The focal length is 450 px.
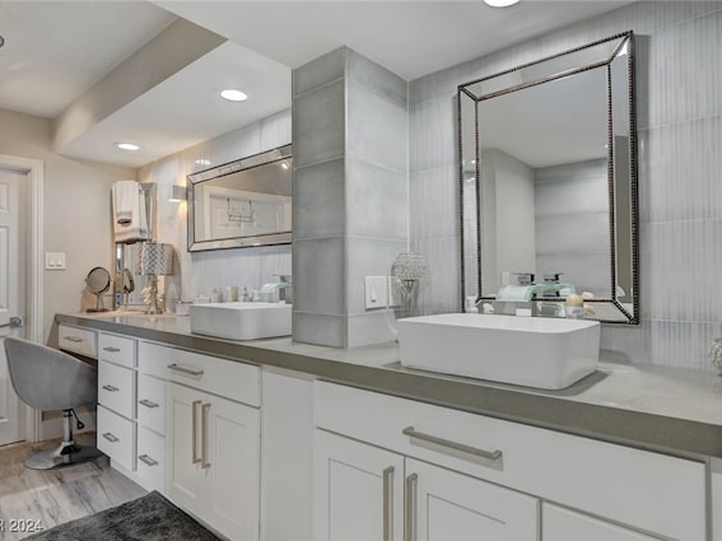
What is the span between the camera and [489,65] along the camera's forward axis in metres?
1.68

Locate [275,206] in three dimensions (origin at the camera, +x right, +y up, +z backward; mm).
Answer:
(-466, 350, -2479)

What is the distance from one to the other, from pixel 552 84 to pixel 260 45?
105 centimetres

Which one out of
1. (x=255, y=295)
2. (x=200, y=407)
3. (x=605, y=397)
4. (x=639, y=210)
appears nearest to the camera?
(x=605, y=397)

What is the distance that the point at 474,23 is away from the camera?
149 centimetres

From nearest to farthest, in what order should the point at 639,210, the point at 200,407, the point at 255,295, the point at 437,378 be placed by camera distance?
1. the point at 437,378
2. the point at 639,210
3. the point at 200,407
4. the point at 255,295

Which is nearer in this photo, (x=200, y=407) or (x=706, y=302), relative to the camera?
(x=706, y=302)

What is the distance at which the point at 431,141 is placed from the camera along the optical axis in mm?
1850

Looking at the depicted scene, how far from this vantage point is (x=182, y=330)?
7.11 ft

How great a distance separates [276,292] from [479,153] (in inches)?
50.1

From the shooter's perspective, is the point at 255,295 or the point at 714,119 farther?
the point at 255,295

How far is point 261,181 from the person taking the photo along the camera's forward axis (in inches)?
102

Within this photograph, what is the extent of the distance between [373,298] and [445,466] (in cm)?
77

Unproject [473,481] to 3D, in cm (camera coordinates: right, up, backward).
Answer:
(26, -50, -105)

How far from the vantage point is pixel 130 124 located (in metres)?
2.79

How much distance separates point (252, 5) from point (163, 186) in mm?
2378

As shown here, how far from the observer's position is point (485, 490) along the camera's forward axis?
1022 mm

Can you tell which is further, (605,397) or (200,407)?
(200,407)

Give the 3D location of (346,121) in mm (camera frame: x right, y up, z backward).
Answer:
(-50, 551, -1660)

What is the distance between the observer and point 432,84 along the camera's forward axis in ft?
6.09

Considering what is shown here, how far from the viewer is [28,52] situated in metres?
2.48

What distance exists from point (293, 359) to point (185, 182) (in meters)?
2.26

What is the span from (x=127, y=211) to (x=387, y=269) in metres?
2.54
